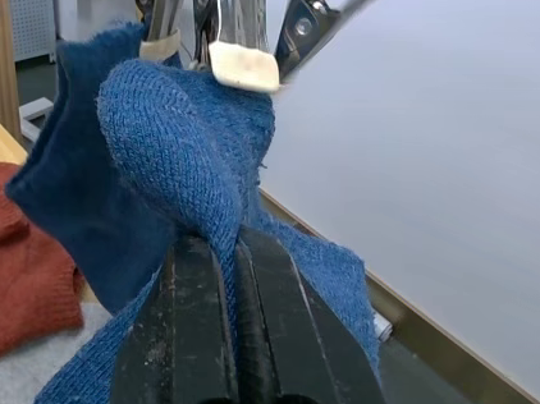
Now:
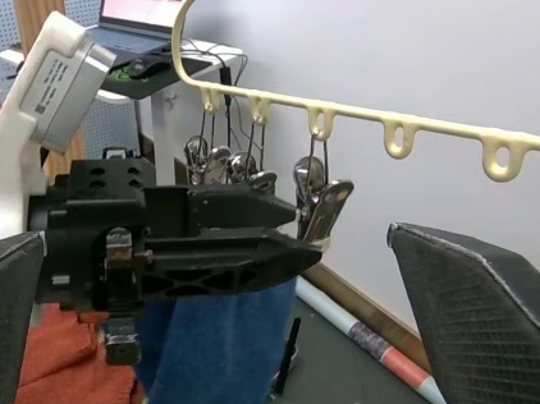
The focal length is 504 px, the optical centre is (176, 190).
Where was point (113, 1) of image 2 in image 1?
out of view
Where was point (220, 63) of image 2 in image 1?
out of view
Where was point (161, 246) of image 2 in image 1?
moved
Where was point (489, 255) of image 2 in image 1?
on the gripper
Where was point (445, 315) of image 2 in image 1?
on the gripper
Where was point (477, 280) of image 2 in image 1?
on the gripper
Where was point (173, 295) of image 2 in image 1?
moved
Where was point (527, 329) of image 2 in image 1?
on the gripper
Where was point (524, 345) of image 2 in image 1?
on the gripper
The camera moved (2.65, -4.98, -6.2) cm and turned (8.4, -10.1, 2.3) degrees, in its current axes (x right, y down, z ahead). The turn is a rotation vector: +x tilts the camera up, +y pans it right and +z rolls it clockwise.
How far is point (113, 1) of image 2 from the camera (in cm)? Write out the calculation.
Match in image 1: out of view, so can't triangulate
Estimated depth ≈ 145.4 cm
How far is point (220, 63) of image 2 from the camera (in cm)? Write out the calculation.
Match in image 1: out of view, so can't triangulate
Estimated depth ≈ 111.4 cm
